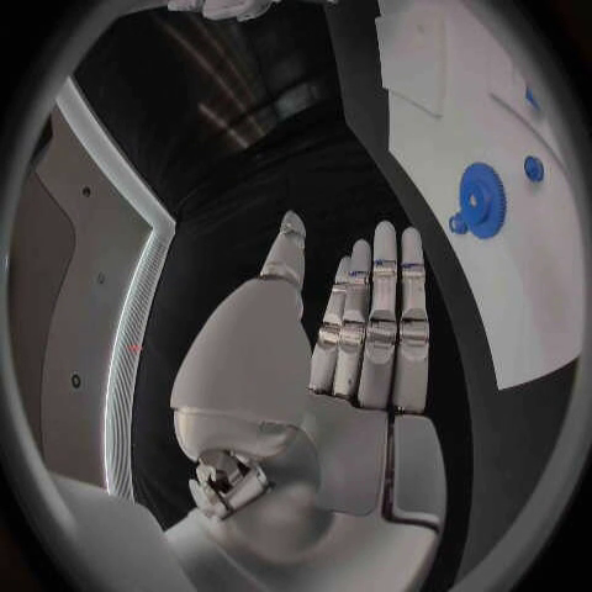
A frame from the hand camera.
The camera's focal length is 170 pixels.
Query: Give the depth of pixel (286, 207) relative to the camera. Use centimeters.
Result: 90.7 cm
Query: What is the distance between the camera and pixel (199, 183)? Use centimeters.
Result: 118.7 cm
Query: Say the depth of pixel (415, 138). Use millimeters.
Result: 165 mm
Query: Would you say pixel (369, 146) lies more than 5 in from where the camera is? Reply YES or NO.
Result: YES
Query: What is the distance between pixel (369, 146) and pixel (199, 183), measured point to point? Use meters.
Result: 1.437 m
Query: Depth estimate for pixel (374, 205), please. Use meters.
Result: 0.725 m
